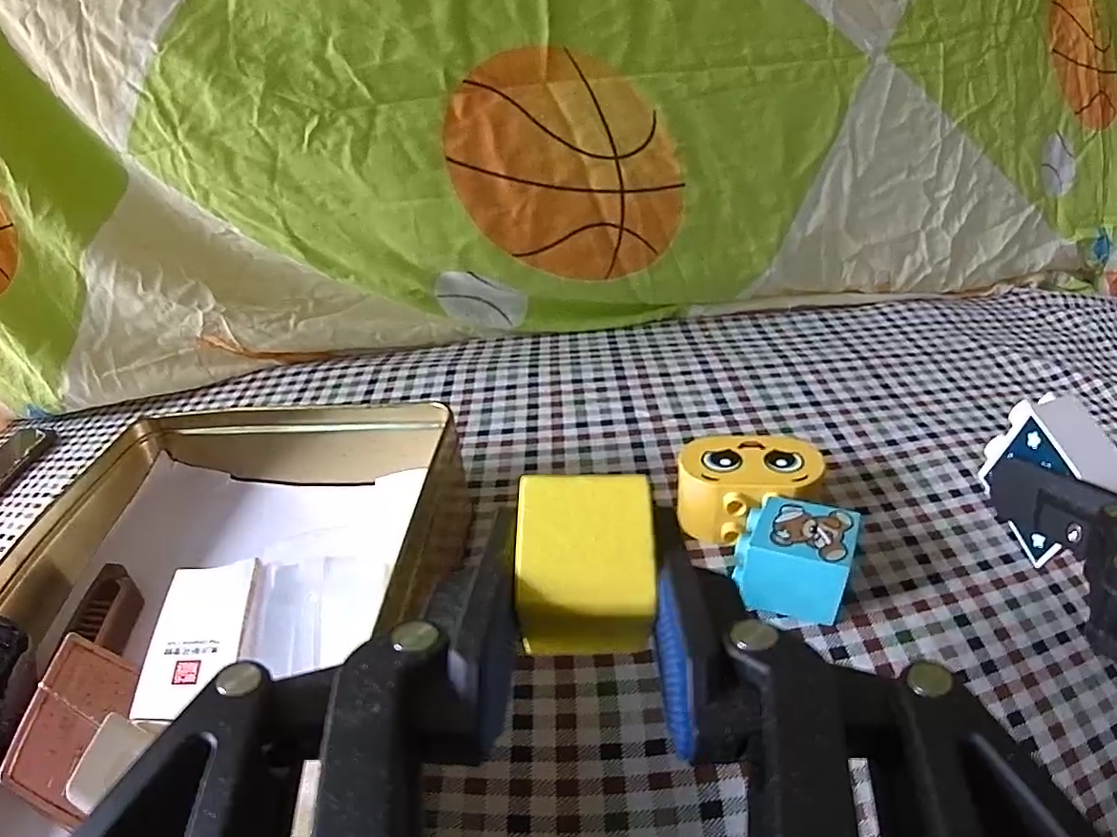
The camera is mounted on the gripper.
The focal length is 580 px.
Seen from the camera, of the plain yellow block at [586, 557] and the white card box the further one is the white card box.
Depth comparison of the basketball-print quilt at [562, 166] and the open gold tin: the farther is the basketball-print quilt.
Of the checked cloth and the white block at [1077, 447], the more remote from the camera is the checked cloth.
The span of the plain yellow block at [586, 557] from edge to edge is 24 millimetres.
